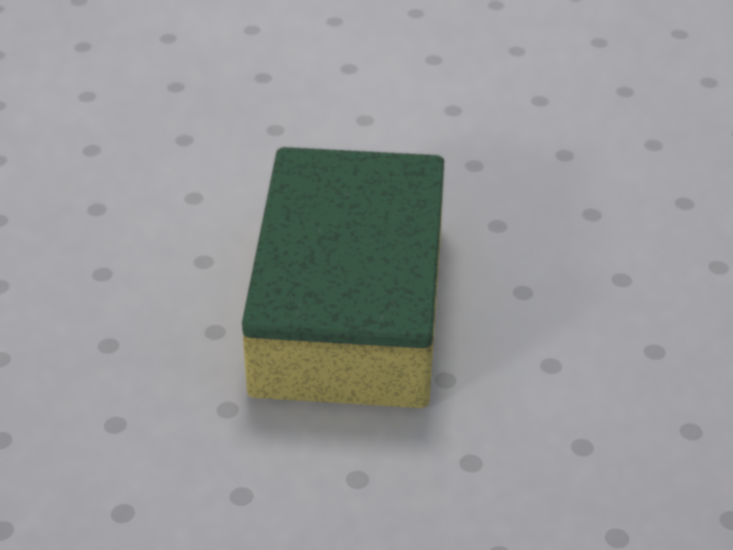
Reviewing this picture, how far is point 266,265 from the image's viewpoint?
0.487 meters

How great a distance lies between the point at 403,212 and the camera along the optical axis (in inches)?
19.96

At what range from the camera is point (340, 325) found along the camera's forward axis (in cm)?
46.7

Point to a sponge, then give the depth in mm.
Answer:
(346, 279), 483 mm

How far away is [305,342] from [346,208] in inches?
2.31

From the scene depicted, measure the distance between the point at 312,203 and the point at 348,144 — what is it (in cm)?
8.5

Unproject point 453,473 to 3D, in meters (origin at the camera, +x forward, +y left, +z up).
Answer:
(0.468, -0.027, -0.062)

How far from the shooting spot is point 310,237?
49.7 centimetres

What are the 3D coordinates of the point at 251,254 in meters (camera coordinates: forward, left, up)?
(0.543, 0.042, 0.007)

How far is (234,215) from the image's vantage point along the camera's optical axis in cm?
55.9

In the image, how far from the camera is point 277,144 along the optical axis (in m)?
0.590

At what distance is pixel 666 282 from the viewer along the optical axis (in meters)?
0.533

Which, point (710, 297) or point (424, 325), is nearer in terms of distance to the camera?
point (424, 325)

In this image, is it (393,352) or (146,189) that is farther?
(146,189)

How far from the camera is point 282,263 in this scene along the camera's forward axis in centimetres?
48.8

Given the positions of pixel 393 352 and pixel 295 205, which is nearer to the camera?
pixel 393 352

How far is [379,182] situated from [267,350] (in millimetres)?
81

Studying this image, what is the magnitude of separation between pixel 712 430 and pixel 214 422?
0.524ft
